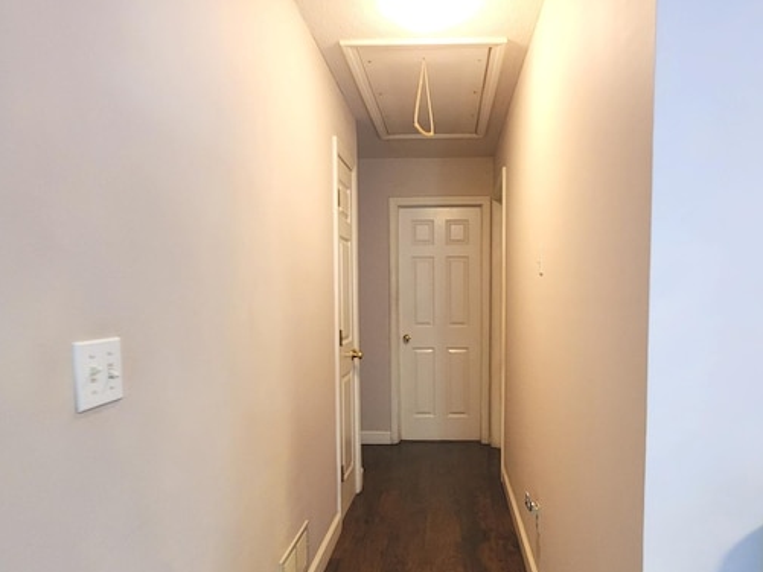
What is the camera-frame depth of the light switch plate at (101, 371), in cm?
86.2
